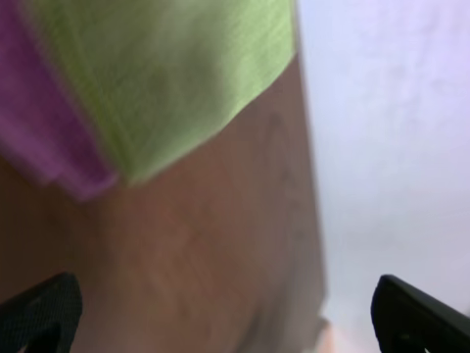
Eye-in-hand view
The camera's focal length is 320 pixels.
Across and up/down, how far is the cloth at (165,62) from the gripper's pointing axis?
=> left by 28 mm, up by 54 mm
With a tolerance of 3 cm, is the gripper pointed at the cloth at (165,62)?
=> no
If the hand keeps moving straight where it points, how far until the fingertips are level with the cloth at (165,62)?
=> 96 mm
